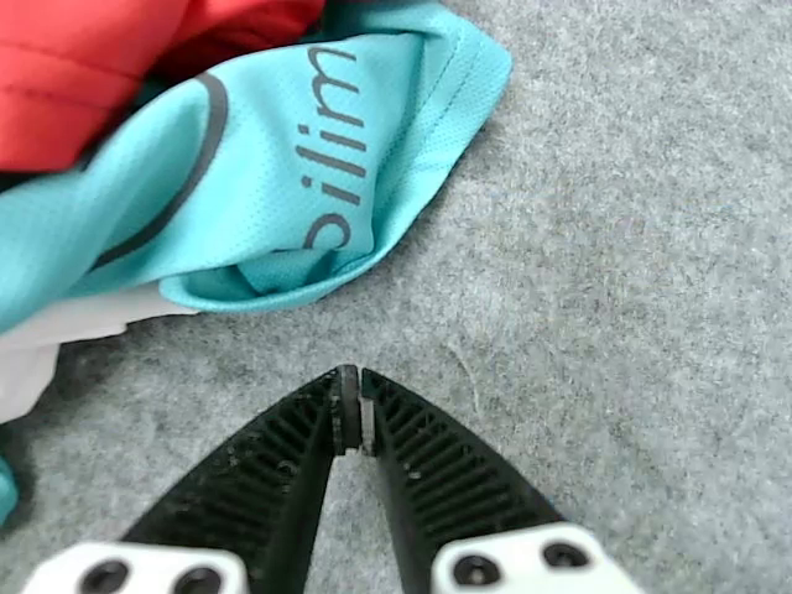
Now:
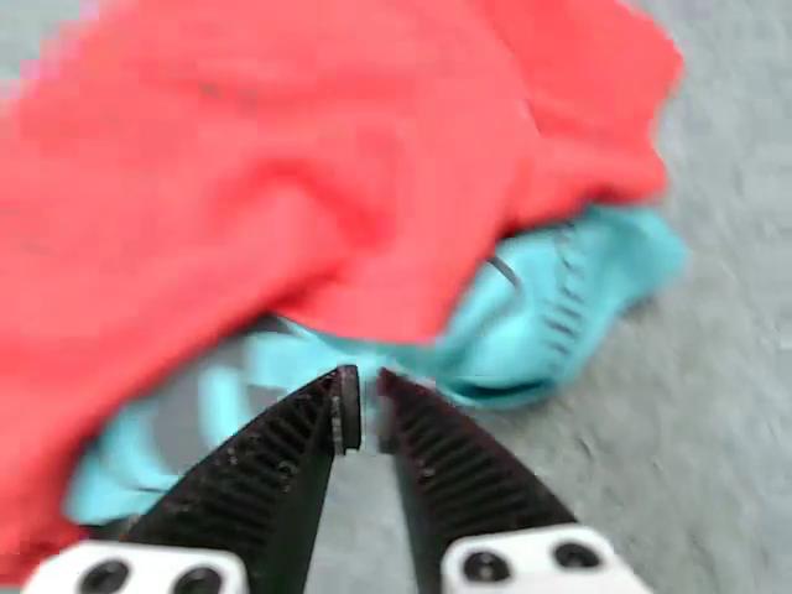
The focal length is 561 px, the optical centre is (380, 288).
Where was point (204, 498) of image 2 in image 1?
on the gripper
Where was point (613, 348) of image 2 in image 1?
[461, 219]
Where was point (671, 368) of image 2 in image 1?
[540, 228]
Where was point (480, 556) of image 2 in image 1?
on the gripper
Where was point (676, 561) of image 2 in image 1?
[604, 473]
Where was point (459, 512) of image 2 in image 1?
on the gripper
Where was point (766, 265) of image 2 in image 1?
[631, 79]
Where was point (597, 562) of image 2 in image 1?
on the gripper
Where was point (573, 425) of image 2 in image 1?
[430, 327]
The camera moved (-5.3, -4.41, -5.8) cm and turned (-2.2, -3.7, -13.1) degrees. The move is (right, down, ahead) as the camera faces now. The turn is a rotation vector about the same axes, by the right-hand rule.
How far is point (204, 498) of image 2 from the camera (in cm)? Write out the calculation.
Match in image 1: it moves with the camera, so can't triangulate
Estimated depth ≈ 8.8 cm
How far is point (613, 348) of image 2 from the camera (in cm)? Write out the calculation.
Match in image 1: (461, 219)
Lens distortion: small
With the camera's turn undone = (461, 219) rotated by (2.2, 3.7, 13.1) degrees = (515, 221)
Shift in y = 221 - 348 = -127 px
Pixels from centre = 221 - 288 = -67 px
Depth = (focal length * move down - pixels from centre * move ahead) / shift = (561 * (-4.41) - (-67) * (-5.8)) / (-127) = (-2474.01 - 388.6) / (-127) = -2862.61 / (-127) = 22.5 cm
